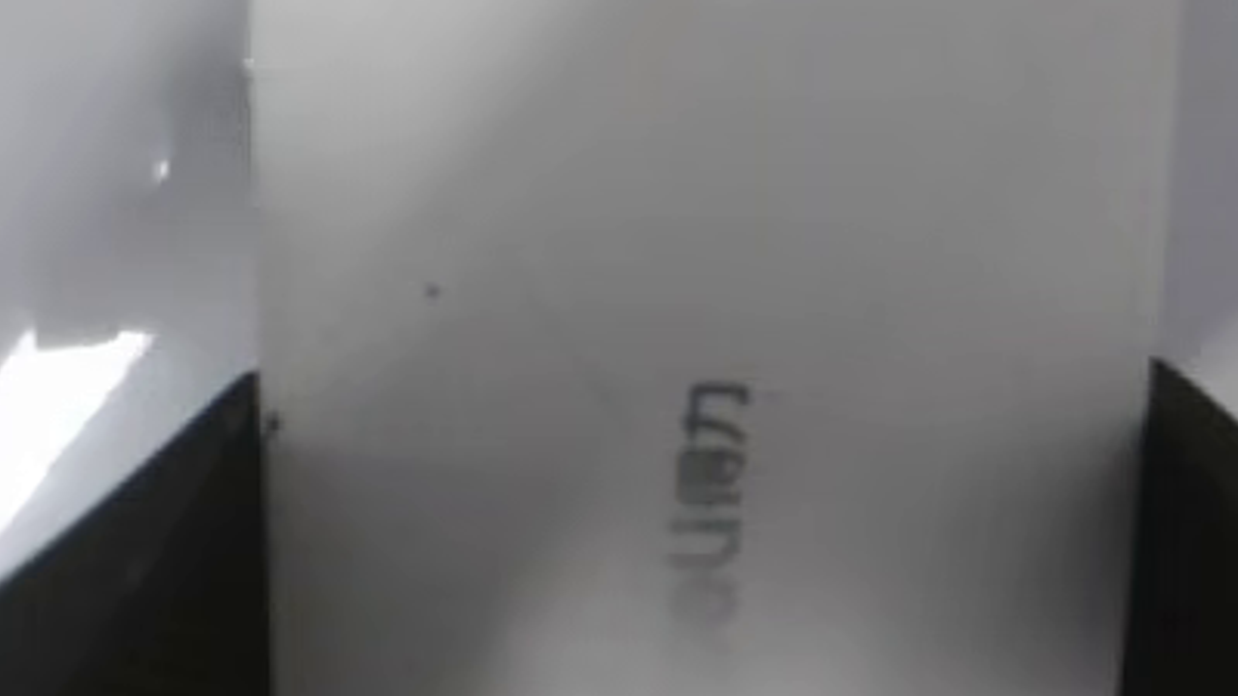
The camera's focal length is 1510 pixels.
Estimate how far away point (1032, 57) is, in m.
0.099
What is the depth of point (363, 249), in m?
0.101
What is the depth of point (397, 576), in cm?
10.4
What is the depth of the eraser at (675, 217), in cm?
10.1
